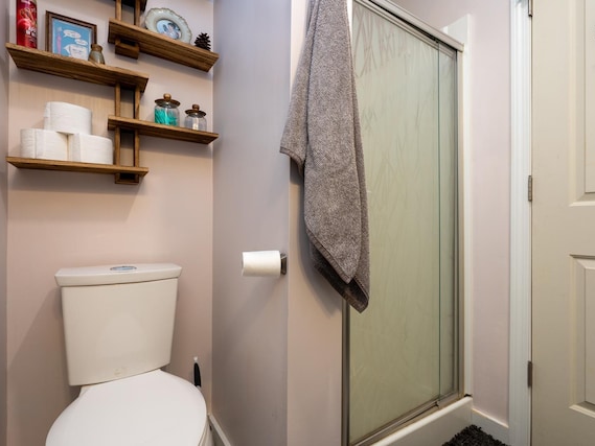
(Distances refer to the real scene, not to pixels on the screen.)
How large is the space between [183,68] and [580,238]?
67.1 inches

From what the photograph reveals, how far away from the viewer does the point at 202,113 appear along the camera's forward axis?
126 centimetres

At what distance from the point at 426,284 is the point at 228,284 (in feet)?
2.72

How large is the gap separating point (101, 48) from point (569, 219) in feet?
5.88

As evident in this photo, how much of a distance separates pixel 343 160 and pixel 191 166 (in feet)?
2.74

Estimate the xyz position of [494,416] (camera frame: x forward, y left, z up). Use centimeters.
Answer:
(126, -84, -82)

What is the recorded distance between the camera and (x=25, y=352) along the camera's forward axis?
105cm

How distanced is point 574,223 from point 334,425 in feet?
3.57

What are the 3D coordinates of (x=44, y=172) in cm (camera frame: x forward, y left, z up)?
(107, 92, 18)

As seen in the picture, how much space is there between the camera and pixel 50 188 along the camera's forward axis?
108 cm

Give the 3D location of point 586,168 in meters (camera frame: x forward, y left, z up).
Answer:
(1.04, -1.01, 0.19)

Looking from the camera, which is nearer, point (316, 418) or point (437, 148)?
point (316, 418)

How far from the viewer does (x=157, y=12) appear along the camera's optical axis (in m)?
1.18

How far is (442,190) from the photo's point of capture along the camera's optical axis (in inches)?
52.0

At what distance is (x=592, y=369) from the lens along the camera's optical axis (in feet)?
3.39

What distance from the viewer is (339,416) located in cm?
96

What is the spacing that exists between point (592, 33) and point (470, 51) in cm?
42

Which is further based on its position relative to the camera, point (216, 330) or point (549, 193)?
point (216, 330)

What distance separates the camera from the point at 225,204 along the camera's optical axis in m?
1.26

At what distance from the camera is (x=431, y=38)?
1.25 metres

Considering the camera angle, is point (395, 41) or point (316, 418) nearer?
point (316, 418)
